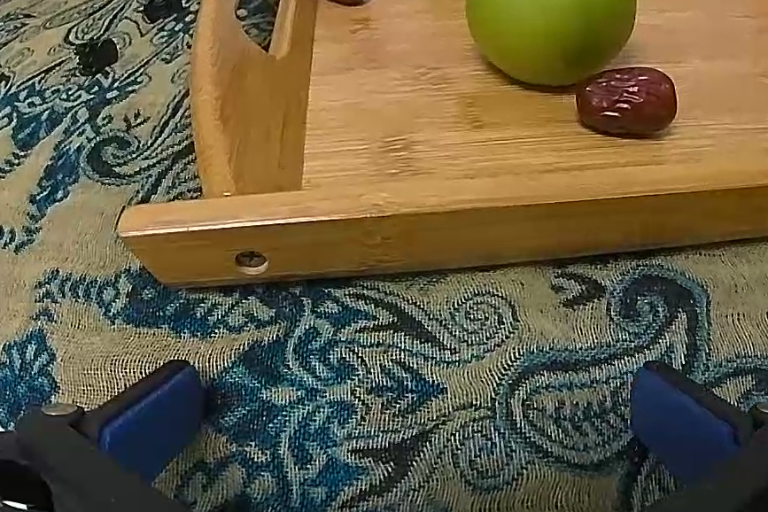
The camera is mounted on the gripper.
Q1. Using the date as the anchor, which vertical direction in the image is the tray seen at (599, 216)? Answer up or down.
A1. down

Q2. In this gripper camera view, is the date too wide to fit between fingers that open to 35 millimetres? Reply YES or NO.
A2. NO

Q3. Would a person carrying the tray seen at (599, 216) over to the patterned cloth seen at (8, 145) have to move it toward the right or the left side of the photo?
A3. left

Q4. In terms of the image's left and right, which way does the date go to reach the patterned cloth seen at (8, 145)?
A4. left

